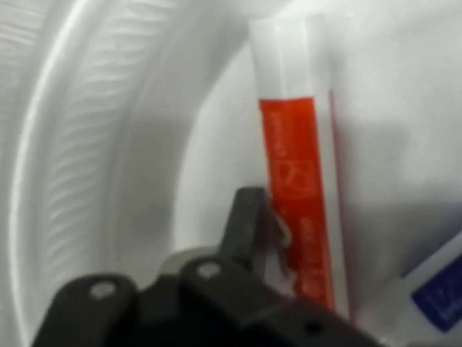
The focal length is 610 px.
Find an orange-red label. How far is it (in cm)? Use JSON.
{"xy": [289, 116], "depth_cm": 14.5}
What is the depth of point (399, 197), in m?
0.161
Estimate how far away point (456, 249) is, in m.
0.156
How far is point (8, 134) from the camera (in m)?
0.145
